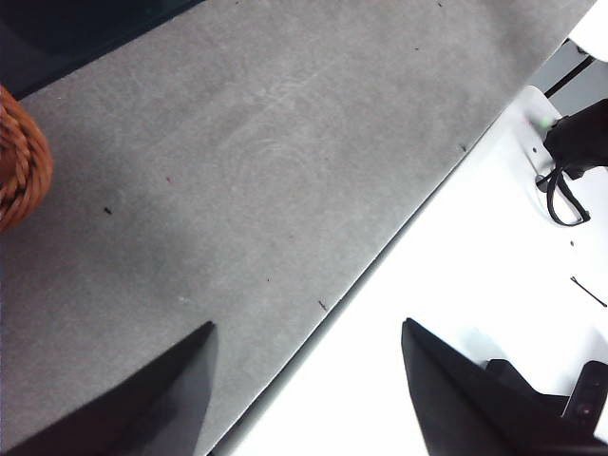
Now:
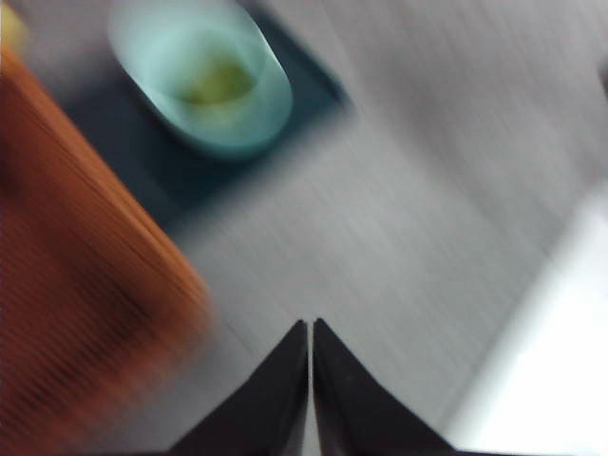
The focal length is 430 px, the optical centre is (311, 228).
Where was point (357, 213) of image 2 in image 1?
[277, 95]
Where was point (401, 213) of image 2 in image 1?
[326, 100]
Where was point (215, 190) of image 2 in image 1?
[95, 49]
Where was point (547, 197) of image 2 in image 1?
[476, 95]
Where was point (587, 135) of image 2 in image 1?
[522, 33]
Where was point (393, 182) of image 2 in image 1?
[320, 63]
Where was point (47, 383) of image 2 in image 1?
out of view
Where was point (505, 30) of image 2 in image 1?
out of view
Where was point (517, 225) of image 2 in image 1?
[444, 123]
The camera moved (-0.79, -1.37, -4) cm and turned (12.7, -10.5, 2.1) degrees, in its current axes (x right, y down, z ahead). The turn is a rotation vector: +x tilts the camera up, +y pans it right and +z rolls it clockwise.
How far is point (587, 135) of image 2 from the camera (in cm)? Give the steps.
Same point in image 1: (522, 33)
Lens distortion: small
Without the rotation = (522, 33) rotated by (-12.7, 10.5, -2.1) degrees = (603, 116)
Shift in y = 116 − 135 = -19 px
Pixels from centre = 116 − 228 = -112 px
Depth = (focal length × move down − pixels from centre × move ahead) / shift = (430 × (-1.37) − (-112) × (-4)) / (-19) = (-589.1 − 448) / (-19) = -1037.1 / (-19) = 54.6 cm
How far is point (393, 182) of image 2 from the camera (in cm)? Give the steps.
Same point in image 1: (320, 63)
Lens distortion: small
Without the rotation = (320, 63) rotated by (-12.7, 10.5, -2.1) degrees = (393, 162)
Shift in y = 162 − 182 = -20 px
Pixels from centre = 162 − 228 = -66 px
Depth = (focal length × move down − pixels from centre × move ahead) / shift = (430 × (-1.37) − (-66) × (-4)) / (-20) = (-589.1 − 264) / (-20) = -853.1 / (-20) = 42.7 cm
